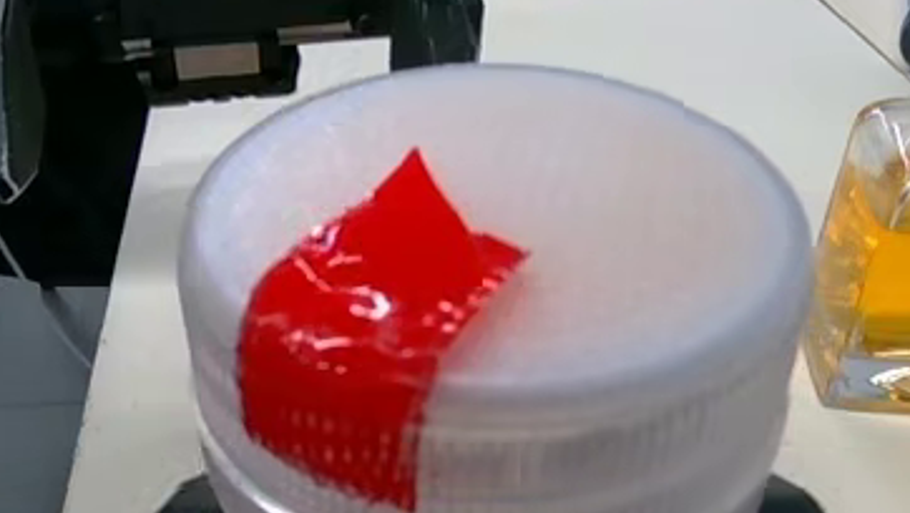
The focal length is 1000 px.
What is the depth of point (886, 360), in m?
0.33
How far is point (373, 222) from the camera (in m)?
0.06
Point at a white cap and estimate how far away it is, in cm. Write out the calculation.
Pixel: (667, 446)
Edges: (192, 359), (793, 359)
Size in pixels = 793 - 192 = 601 px
Physical size ≈ 3.6 cm
Distance = focal length * physical size / size in pixels = 1000 * 3.6 / 601 = 6.0 cm
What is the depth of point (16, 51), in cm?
17.3
